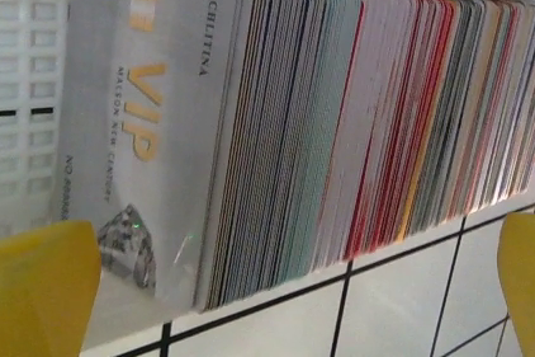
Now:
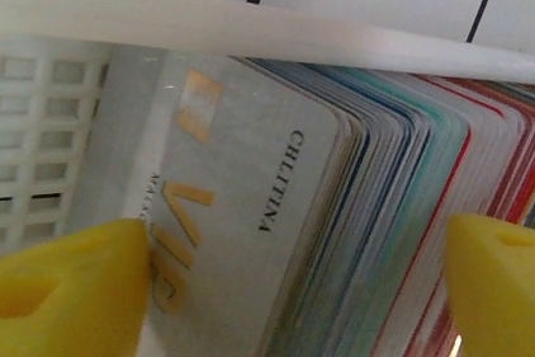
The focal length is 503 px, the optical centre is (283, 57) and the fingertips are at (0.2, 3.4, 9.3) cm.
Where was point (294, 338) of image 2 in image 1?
[250, 147]
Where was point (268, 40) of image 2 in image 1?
out of view
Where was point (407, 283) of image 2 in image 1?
[342, 122]
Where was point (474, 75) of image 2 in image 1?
out of view
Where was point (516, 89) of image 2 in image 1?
out of view
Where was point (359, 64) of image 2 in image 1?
out of view
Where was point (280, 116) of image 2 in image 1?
out of view
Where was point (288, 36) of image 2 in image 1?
out of view
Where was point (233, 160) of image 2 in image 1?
[173, 36]
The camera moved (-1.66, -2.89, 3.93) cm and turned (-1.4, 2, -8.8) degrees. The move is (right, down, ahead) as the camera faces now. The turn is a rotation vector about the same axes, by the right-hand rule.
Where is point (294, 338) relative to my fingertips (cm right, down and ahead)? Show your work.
Same point in image 1: (250, 147)
Lens distortion: small
Without the rotation = (250, 147) rotated by (1.4, -2, 8.8) degrees = (220, 127)
Disparity in y = 127 - 338 = -211 px
Pixels from centre = 127 - 57 = 70 px
Depth = (focal length * move down - pixels from centre * move ahead) / disparity = (503 * (-2.89) - 70 * 3.93) / (-211) = (-1453.67 - 275.1) / (-211) = -1728.77 / (-211) = 8.2 cm
Right of the camera = (x - centre x) * depth / focal length = (294 - 283) * 8.2 / 503 = 0.2 cm
Down from the camera = (y - centre y) * depth / focal length = (338 - 57) * 8.2 / 503 = 4.6 cm
Offset = (right, down, depth) - fingertips = (0.2, 4.6, 8.2) - (0.2, 3.4, 9.3) = (0.0, 1.2, -1.1) cm
Between the fingers? yes
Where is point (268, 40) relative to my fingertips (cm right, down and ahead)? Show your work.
Same point in image 1: out of view, so can't triangulate
Estimated depth: about 7.8 cm
Right of the camera = (x - centre x) * depth / focal length = (268 - 283) * 7.8 / 503 = -0.2 cm
Down from the camera = (y - centre y) * depth / focal length = (40 - 57) * 7.8 / 503 = -0.3 cm
Offset = (right, down, depth) - fingertips = (-0.2, -0.3, 7.8) - (0.2, 3.4, 9.3) = (-0.4, -3.7, -1.5) cm
Between the fingers? no
